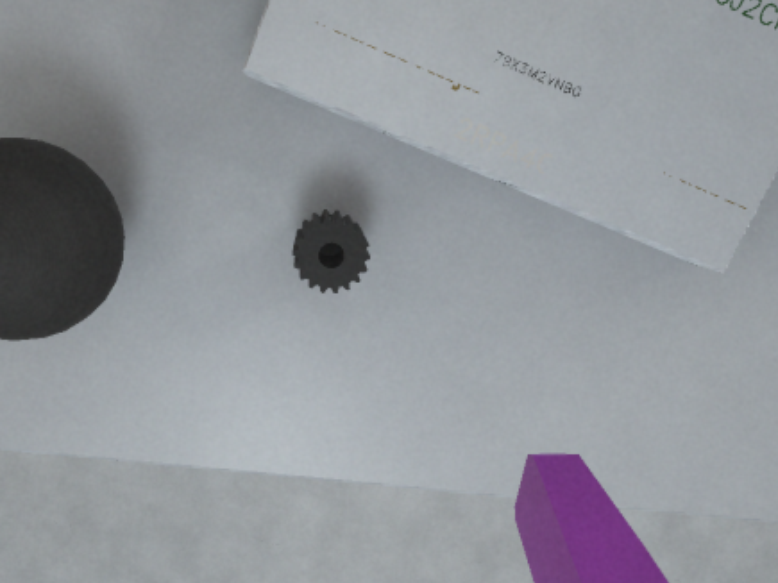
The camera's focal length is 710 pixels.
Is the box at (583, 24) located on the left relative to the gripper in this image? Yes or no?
no
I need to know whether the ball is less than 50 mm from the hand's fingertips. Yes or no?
no
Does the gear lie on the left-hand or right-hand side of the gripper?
I'd say right.
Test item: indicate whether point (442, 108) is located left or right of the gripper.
Right, that's it.
